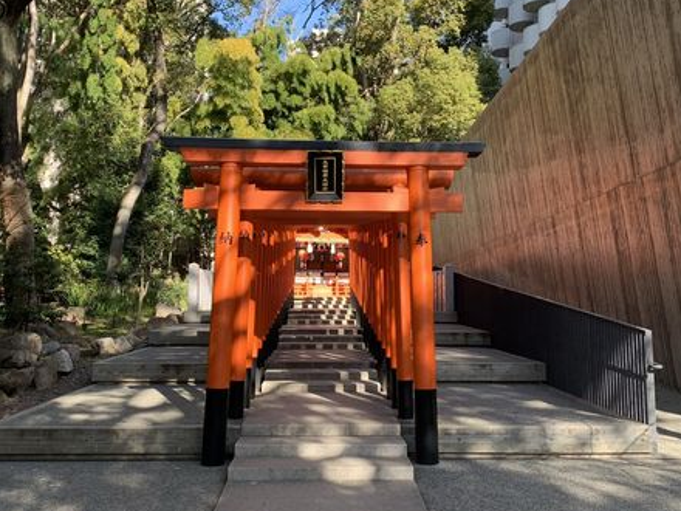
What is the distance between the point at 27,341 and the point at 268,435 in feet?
15.9

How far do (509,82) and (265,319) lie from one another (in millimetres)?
7898

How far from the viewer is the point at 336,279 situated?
764 inches

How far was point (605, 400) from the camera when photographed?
22.0 feet

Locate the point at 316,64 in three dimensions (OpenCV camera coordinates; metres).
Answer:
(-0.79, -6.29, 21.11)

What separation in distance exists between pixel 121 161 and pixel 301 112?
19.2 ft

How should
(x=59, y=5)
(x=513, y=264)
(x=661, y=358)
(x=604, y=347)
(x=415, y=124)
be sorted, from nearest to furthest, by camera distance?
(x=604, y=347) < (x=661, y=358) < (x=513, y=264) < (x=59, y=5) < (x=415, y=124)

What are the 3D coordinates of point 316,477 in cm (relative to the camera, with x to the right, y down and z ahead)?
(-18, 171, 504)

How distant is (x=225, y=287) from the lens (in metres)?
5.64

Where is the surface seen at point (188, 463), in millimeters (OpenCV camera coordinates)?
(-1299, 1772, 5589)

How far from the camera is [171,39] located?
17334 millimetres

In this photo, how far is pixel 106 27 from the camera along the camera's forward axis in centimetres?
1630

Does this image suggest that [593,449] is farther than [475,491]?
Yes

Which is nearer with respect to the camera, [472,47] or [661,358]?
[661,358]

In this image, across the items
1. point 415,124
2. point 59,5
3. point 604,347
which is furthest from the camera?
point 415,124

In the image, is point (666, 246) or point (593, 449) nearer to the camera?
point (593, 449)

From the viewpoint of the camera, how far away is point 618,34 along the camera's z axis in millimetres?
8544

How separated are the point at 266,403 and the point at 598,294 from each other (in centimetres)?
555

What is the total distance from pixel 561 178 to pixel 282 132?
11.1 metres

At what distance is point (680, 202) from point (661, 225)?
465mm

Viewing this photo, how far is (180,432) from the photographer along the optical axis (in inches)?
226

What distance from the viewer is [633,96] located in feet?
27.3

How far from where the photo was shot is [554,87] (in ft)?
35.7
